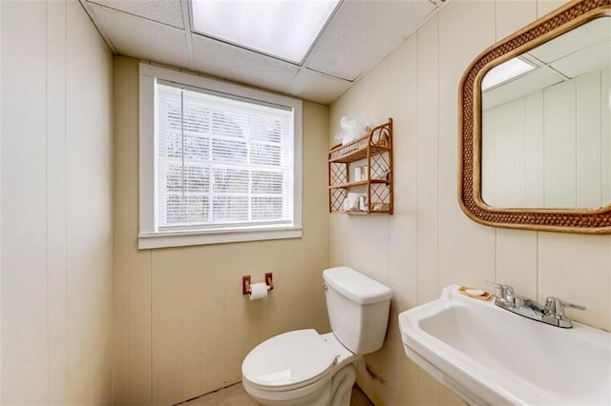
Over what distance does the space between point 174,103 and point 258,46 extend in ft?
2.11

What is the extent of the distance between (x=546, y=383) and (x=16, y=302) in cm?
150

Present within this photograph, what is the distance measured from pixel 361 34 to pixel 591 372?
57.0 inches

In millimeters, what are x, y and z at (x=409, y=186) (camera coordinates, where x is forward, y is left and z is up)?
(1150, -530, 86)

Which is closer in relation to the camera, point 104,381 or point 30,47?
point 30,47

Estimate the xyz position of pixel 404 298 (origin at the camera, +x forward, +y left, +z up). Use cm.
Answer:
(117, -51, -50)

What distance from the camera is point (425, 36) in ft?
3.48

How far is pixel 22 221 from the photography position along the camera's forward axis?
0.64 metres

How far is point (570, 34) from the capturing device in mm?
655

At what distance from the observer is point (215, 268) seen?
1485 millimetres

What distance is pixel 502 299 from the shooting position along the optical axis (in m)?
0.75

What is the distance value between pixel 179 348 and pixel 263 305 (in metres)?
0.56

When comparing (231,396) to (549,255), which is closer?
(549,255)

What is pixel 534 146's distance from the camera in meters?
0.74

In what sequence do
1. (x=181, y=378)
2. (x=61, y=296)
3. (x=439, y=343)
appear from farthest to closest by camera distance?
(x=181, y=378), (x=61, y=296), (x=439, y=343)

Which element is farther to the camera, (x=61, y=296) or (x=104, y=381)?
(x=104, y=381)

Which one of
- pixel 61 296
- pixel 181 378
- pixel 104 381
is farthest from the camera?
pixel 181 378

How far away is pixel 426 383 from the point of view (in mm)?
1041

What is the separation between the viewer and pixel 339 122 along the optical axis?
1.74 metres

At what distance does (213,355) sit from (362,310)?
107 centimetres

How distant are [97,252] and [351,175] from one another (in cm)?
149

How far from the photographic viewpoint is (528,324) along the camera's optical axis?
68 cm

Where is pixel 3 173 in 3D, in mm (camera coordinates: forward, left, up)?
(577, 776, 75)
